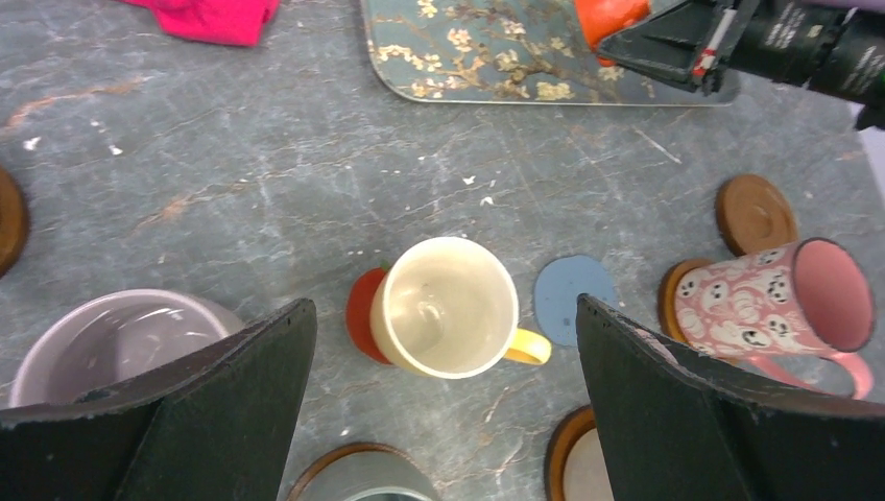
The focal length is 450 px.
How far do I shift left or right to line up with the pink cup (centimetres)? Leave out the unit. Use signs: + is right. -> +24
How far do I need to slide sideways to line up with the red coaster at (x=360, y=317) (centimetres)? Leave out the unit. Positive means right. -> -6
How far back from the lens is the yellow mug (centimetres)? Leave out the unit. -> 35
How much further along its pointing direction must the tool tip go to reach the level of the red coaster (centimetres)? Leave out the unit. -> 10
